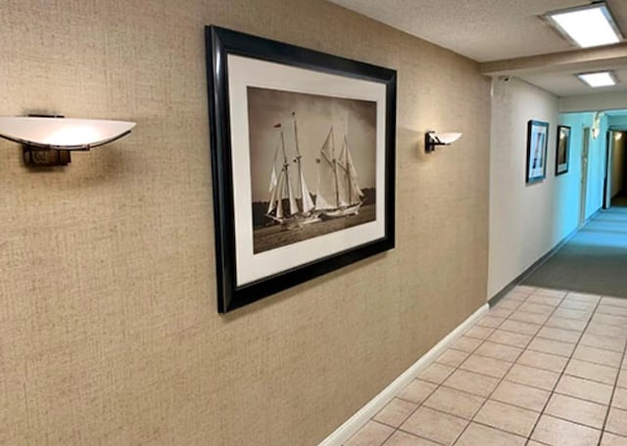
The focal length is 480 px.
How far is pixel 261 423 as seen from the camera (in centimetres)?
208

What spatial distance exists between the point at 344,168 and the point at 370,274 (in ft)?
2.25

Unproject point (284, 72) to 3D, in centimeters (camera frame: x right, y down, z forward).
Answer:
(-12, -63, 201)

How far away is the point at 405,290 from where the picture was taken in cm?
315

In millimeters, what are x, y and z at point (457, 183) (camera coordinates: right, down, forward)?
(1125, -311, 3734)

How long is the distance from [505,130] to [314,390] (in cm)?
340

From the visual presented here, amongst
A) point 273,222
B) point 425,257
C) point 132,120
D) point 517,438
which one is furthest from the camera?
point 425,257

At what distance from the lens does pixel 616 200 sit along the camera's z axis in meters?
14.1

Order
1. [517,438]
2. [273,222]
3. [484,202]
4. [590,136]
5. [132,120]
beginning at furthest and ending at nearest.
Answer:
1. [590,136]
2. [484,202]
3. [517,438]
4. [273,222]
5. [132,120]

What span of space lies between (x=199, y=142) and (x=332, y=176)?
2.73 ft

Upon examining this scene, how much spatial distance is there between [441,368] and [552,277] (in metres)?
3.11

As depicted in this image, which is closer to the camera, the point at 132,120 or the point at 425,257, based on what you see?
the point at 132,120

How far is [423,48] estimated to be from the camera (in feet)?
10.2

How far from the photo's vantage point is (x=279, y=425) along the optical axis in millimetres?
2193

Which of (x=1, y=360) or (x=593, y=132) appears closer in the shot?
(x=1, y=360)

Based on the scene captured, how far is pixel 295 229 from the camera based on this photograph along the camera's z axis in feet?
7.08

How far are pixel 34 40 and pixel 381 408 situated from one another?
2632 mm

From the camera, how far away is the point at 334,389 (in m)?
2.55

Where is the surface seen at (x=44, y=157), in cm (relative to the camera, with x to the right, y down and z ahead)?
(-71, -17, 127)

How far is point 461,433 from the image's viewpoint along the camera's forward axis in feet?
8.88

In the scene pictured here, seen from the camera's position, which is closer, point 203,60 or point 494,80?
point 203,60

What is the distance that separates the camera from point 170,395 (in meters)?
1.69

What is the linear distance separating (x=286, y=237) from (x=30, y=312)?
1063 millimetres
